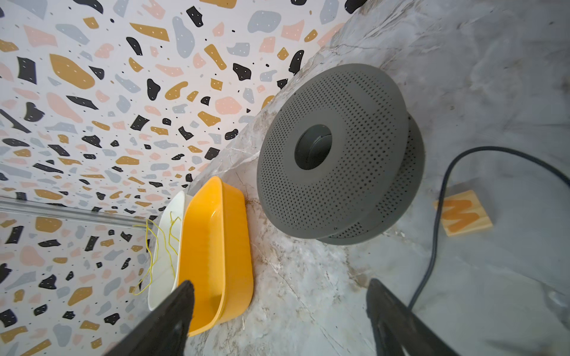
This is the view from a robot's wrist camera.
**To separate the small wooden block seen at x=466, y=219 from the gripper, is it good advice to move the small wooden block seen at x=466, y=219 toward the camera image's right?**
Yes

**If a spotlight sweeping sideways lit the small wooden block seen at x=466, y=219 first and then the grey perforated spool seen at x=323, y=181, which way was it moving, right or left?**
Left

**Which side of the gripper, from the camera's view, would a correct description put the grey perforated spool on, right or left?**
Right

